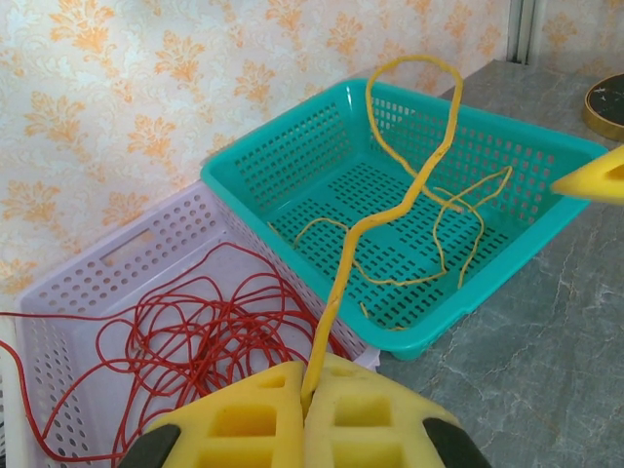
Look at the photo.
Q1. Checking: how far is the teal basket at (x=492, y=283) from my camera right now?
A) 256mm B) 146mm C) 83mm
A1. A

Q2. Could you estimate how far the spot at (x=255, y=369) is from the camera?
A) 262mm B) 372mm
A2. B

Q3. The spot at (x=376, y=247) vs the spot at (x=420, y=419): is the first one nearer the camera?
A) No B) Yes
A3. A

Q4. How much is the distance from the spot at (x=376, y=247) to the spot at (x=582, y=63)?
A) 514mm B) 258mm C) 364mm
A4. A

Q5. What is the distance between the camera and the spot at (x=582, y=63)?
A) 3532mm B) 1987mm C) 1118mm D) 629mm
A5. D

